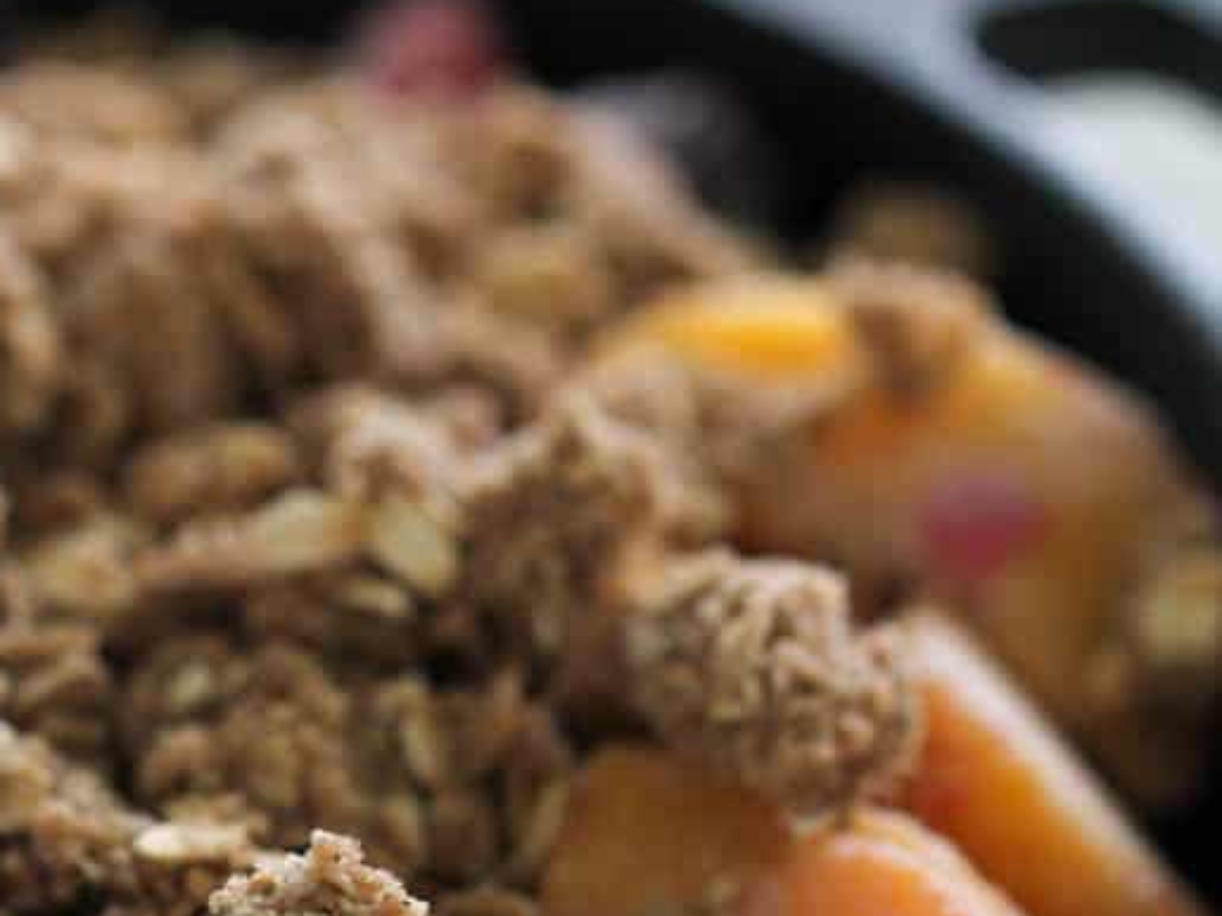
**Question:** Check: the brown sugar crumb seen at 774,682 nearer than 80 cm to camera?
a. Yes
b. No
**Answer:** a

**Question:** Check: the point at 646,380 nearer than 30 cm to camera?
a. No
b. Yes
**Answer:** a

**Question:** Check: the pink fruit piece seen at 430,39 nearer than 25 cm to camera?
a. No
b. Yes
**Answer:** a

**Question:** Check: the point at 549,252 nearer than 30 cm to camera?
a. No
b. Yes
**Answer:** a

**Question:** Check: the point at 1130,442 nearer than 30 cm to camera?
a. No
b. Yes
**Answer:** a

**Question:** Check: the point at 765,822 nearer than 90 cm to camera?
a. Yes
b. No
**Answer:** a

